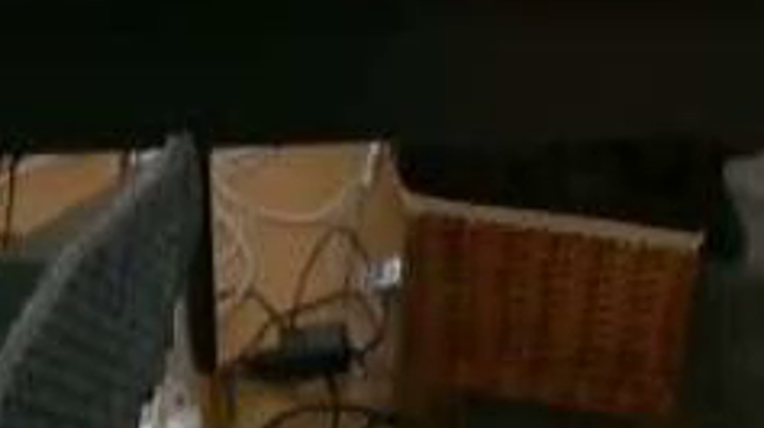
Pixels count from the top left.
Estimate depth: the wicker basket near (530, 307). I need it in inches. ~41.8in.
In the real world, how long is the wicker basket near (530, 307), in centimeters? ~29.3cm.
